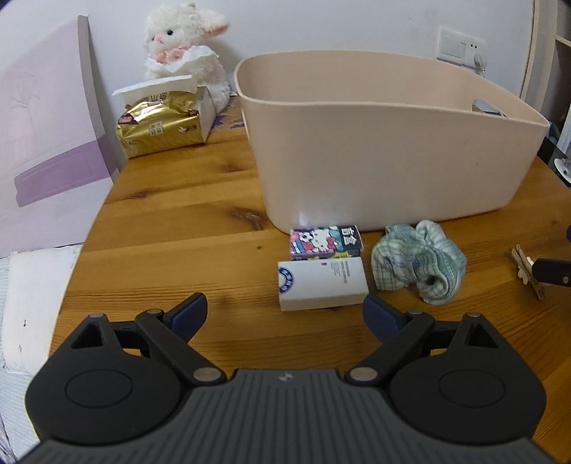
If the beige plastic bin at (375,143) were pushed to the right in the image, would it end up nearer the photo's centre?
no

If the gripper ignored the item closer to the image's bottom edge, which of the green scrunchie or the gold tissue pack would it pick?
the gold tissue pack

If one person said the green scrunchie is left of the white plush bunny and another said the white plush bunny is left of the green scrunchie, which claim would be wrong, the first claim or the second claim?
the first claim

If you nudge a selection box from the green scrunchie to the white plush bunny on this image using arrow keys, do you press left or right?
left

